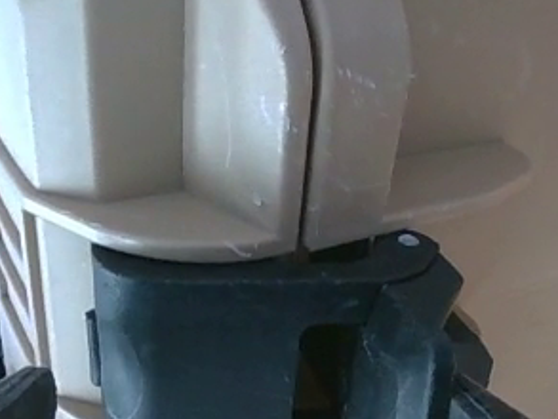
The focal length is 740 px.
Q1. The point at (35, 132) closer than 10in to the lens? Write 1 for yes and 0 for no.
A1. 1

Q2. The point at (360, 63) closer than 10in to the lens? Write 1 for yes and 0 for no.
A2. 1

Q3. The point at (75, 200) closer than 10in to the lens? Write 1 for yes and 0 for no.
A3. 1

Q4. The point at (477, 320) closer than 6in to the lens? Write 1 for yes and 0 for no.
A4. 0

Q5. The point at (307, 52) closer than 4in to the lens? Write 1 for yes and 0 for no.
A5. 0

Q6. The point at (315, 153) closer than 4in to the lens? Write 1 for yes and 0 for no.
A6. 0

